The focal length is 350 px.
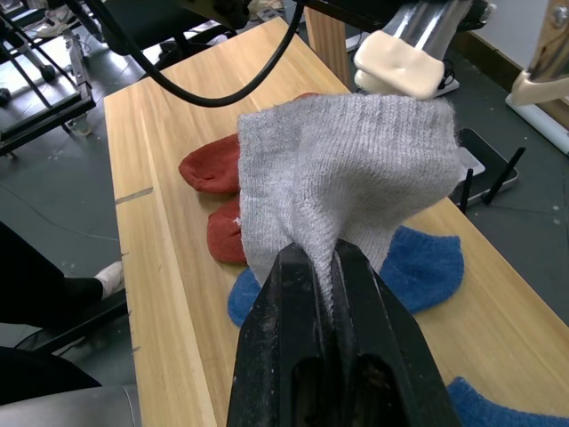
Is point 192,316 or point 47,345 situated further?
point 47,345

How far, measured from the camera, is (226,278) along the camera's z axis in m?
0.289

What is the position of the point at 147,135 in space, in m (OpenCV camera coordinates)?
(-0.170, -0.092, 0.423)

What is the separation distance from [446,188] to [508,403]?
19.6cm

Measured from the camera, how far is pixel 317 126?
0.302 ft

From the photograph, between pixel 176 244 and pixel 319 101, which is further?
pixel 176 244

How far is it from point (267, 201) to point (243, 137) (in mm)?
22

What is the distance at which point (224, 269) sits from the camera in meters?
0.294

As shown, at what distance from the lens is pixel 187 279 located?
0.963 feet

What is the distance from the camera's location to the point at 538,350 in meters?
0.223

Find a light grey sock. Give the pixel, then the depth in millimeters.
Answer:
[347, 170], 83 millimeters

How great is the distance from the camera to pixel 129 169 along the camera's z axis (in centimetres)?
39.5

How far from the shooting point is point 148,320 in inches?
10.96

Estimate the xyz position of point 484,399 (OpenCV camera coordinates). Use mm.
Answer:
(120, 114, 207)

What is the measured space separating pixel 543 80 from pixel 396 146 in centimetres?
8.2

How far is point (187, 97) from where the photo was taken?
0.192 meters

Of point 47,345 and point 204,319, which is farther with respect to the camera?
point 47,345

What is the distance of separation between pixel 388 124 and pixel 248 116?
1.78 inches
